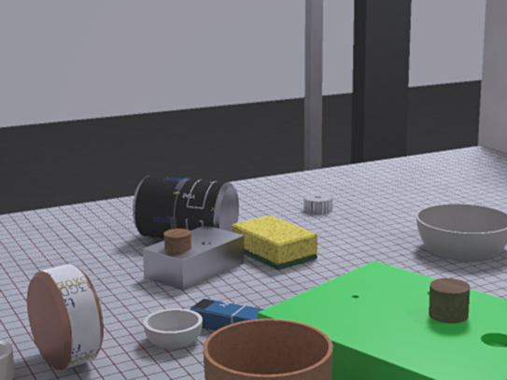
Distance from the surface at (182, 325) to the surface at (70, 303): 14 centimeters
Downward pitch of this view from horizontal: 16°
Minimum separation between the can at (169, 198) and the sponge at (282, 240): 1 centimeter
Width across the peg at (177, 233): 3 centimeters
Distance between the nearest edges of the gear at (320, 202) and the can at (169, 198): 12 centimeters
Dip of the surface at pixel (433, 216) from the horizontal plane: 76°
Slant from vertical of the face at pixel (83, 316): 19°
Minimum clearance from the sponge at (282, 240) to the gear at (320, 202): 11 centimeters
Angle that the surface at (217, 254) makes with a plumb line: 0°
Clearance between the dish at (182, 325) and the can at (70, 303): 5 centimeters
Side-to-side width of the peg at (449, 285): 3 centimeters
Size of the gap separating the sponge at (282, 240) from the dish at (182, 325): 17 centimeters
